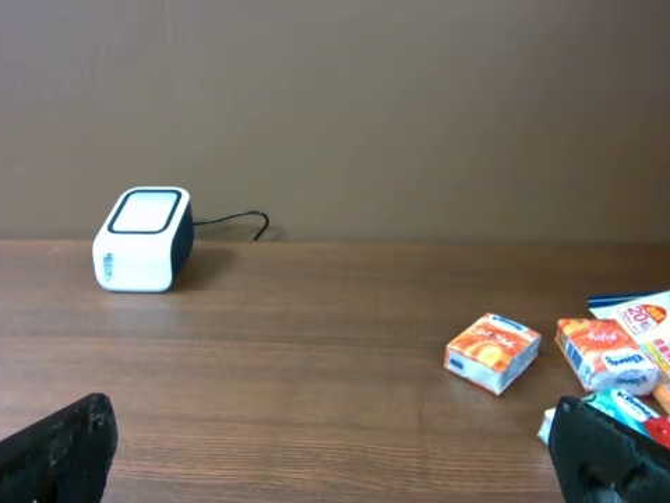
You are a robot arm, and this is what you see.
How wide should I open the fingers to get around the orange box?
0.063 metres

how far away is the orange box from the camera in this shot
0.366 metres

